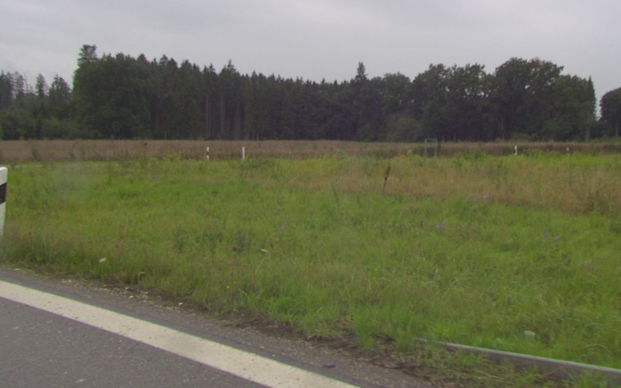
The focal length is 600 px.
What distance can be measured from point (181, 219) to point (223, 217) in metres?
0.70

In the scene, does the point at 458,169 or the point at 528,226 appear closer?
the point at 528,226

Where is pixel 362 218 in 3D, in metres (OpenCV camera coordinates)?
(0.84, 0.37, 9.55)

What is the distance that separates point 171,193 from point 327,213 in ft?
15.1

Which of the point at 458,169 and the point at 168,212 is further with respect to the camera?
the point at 458,169

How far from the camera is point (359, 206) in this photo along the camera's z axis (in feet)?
36.2

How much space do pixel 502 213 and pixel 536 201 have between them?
61.7 inches

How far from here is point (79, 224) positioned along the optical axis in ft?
35.0

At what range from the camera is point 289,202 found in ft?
37.5

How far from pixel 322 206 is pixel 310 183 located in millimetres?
3968

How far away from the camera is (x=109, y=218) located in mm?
10730

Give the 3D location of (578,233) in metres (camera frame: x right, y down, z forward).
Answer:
(3.68, 0.53, 8.10)

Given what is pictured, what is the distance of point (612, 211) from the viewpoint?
9781mm

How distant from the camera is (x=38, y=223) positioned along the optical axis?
35.9ft

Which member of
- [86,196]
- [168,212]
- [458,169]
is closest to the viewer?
[168,212]

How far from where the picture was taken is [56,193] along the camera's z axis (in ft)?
45.8

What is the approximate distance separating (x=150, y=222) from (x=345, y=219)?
11.0ft

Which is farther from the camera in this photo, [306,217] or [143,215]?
[143,215]

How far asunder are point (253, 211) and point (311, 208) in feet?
3.43

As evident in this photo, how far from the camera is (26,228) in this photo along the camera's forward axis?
10.1m

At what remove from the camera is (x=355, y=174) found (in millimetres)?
16253

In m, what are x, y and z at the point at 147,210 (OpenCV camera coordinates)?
(-3.05, 0.28, 11.61)

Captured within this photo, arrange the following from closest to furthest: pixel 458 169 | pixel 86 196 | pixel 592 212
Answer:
1. pixel 592 212
2. pixel 86 196
3. pixel 458 169
